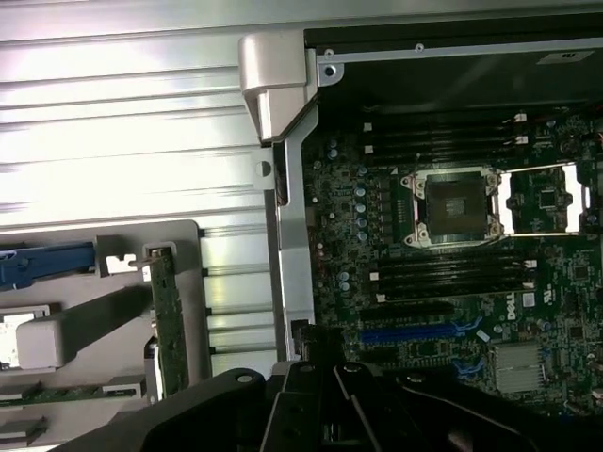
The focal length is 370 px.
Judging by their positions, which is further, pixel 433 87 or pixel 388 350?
pixel 388 350

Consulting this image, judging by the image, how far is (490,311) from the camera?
355 mm

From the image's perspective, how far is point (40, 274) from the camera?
25.4cm

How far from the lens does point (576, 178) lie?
0.997 feet

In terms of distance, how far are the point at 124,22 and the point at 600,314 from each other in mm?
544

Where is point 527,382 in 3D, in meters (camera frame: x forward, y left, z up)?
(0.353, -0.218, -0.146)

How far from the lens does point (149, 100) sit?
362mm

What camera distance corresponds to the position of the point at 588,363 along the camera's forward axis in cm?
35.9

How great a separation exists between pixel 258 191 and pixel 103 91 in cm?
18.2

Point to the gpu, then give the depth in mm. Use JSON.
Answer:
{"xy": [161, 311], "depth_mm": 294}

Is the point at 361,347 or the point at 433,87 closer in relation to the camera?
the point at 433,87

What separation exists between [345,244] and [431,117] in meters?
0.145

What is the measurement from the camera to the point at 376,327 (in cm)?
35.2

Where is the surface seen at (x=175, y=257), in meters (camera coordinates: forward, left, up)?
(0.324, 0.109, -0.024)

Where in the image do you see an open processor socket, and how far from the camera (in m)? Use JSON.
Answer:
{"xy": [458, 202], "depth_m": 0.350}

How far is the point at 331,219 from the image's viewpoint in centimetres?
34.9

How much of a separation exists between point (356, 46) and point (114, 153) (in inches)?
10.63

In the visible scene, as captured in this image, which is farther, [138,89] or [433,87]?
[138,89]

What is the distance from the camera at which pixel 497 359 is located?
0.351 m
